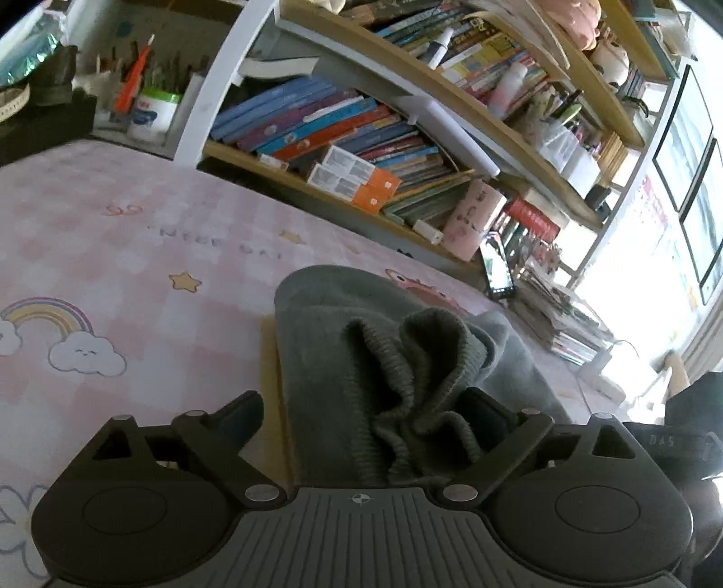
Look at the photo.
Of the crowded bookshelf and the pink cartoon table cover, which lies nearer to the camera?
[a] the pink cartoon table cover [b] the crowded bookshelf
a

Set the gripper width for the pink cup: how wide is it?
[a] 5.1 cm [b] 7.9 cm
b

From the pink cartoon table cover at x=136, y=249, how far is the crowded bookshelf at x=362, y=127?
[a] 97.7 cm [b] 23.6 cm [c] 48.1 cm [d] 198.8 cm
c

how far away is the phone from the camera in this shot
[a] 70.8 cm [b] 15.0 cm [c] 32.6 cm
a

